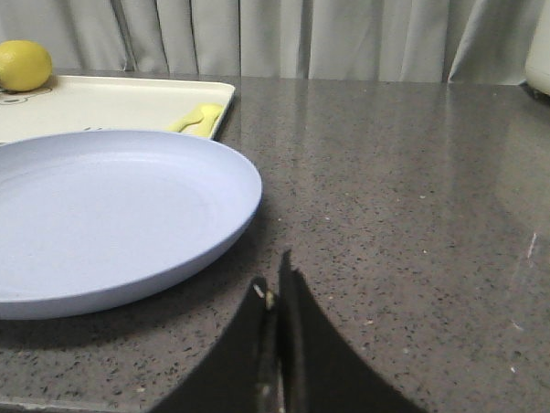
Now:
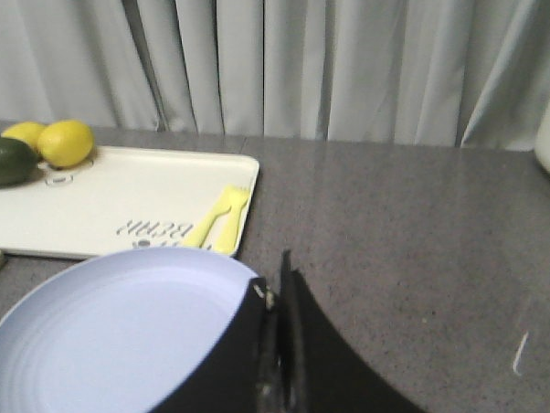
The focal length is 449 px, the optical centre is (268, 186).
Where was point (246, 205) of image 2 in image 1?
[219, 116]
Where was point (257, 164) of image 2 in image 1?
[232, 87]
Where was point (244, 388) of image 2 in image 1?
on the gripper
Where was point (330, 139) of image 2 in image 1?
[311, 77]
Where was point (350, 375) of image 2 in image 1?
on the gripper
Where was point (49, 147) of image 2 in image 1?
[1, 62]
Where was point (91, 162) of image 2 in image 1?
[50, 89]
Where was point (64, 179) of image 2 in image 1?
[17, 100]
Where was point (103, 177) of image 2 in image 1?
[61, 99]
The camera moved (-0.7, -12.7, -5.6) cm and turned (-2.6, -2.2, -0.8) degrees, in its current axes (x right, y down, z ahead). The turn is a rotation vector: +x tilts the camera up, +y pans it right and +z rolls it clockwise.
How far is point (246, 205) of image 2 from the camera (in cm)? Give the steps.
In image 1: (219, 116)
Lens distortion: small
With the camera's turn undone = (219, 116) rotated by (2.6, 2.2, 0.8) degrees = (237, 95)
Shift in y = 95 - 205 = -110 px
Pixels from centre = 95 - 186 = -91 px
Depth = (focal length * move down - pixels from centre * move ahead) / shift = (449 * (-12.7) - (-91) * (-5.6)) / (-110) = (-5702.3 - 509.6) / (-110) = -6211.9 / (-110) = 56.5 cm
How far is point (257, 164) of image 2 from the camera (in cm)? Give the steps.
In image 1: (232, 87)
Lens distortion: small
With the camera's turn undone = (232, 87) rotated by (2.6, 2.2, 0.8) degrees = (251, 65)
Shift in y = 65 - 164 = -99 px
Pixels from centre = 65 - 186 = -121 px
Depth = (focal length * move down - pixels from centre * move ahead) / shift = (449 * (-12.7) - (-121) * (-5.6)) / (-99) = (-5702.3 - 677.6) / (-99) = -6379.9 / (-99) = 64.4 cm
